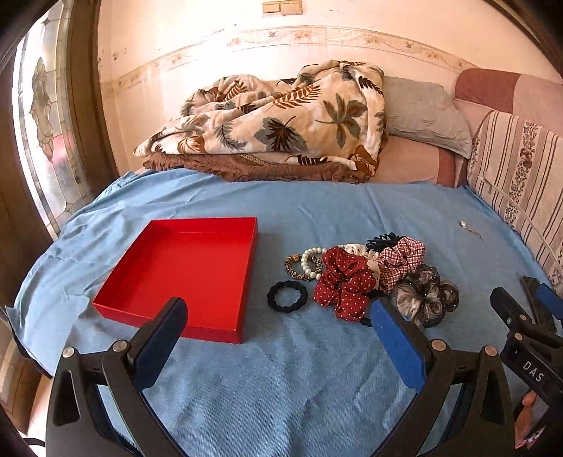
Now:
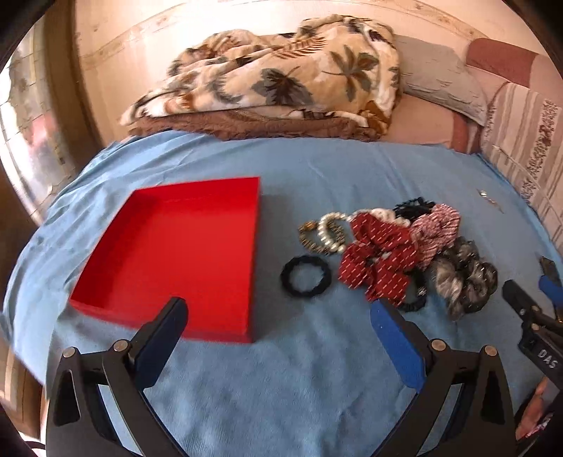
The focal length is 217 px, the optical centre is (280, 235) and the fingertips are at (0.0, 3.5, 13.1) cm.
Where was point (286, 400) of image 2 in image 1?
[264, 387]
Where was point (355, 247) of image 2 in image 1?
[326, 274]
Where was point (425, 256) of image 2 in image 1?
[389, 281]
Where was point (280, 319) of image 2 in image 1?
[264, 327]
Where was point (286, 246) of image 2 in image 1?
[274, 274]
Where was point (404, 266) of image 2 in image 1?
[364, 288]
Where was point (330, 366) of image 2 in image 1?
[300, 364]
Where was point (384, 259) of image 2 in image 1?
[347, 283]
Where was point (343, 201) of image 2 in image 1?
[325, 238]
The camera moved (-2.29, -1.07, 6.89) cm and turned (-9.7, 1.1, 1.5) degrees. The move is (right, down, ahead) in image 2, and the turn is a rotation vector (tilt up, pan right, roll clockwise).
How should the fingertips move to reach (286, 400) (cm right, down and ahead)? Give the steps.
Match in image 1: (264, 387)
Lens distortion: large, but it has little effect on this depth
Corrected for the turn = (264, 387) rotated by (9.7, -1.1, -1.5) degrees = (265, 338)
Shift in y = 338 − 400 = -62 px
Pixels from centre = 338 − 235 = 103 px
Depth = (focal length × move down − pixels from centre × move ahead) / shift = (217 × (-1.07) − 103 × 6.89) / (-62) = (-232.19 − 709.67) / (-62) = -941.86 / (-62) = 15.2 cm
Right of the camera ≈ 0.6 cm
Down from the camera ≈ 14.6 cm
Offset = (right, down, depth) − fingertips = (0.6, 14.6, 15.2) − (0.0, 3.5, 13.1) = (0.6, 11.1, 2.1) cm
Between the fingers? no
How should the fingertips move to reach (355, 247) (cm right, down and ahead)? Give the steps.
Match in image 1: (326, 274)
Lens distortion: small
Corrected for the turn = (326, 274) rotated by (9.7, -1.1, -1.5) degrees = (321, 236)
Shift in x = 321 − 355 = -34 px
Pixels from centre = 321 − 280 = 41 px
Depth = (focal length × move right − pixels from centre × move ahead) / shift = (217 × (-2.29) − 41 × 6.89) / (-34) = (-496.93 − 282.49) / (-34) = -779.42 / (-34) = 22.9 cm
Right of the camera ≈ 8.3 cm
Down from the camera ≈ 1.3 cm
Offset = (right, down, depth) − fingertips = (8.3, 1.3, 22.9) − (0.0, 3.5, 13.1) = (8.3, -2.2, 9.8) cm
Between the fingers? no
